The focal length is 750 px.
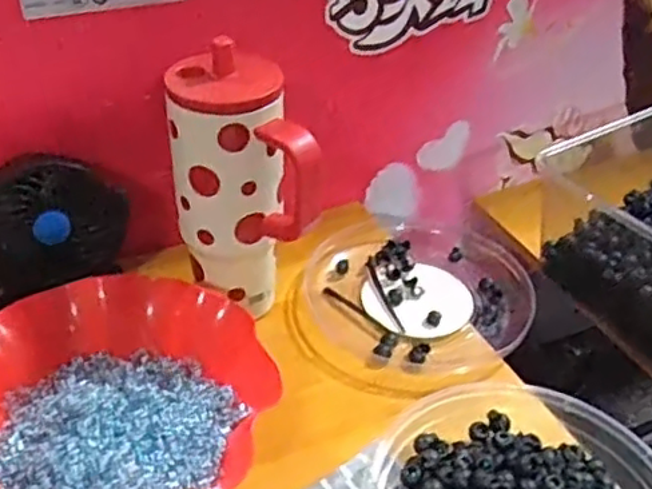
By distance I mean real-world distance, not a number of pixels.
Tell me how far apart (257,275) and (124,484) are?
0.715 ft

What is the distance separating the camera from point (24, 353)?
0.555 metres

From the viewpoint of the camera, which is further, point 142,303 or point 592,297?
point 592,297

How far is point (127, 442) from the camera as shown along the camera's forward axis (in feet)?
1.571

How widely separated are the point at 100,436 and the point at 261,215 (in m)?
0.197

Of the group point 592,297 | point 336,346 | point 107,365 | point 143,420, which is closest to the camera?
point 143,420

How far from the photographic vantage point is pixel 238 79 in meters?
0.535

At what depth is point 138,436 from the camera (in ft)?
1.594

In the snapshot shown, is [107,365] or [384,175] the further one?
[384,175]

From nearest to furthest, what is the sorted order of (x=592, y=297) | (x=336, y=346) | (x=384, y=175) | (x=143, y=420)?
1. (x=143, y=420)
2. (x=336, y=346)
3. (x=592, y=297)
4. (x=384, y=175)

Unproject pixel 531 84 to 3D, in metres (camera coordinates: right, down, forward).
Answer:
(0.228, -0.178, 0.833)

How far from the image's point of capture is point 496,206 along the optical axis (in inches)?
35.46

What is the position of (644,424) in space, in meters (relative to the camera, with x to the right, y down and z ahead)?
(0.532, 0.300, 1.249)

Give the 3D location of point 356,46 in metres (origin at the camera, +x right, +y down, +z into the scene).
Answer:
(0.028, -0.183, 0.691)

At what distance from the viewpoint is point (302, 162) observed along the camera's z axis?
0.520 metres

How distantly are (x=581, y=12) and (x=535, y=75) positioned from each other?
0.259 ft

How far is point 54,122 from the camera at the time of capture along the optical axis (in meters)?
0.611

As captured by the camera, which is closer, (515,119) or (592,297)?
(592,297)

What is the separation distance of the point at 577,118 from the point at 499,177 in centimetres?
11.6

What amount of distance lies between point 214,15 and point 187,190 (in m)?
0.151

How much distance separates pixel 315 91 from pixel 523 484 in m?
0.389

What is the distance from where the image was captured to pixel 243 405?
1.710 ft

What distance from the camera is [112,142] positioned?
25.25 inches
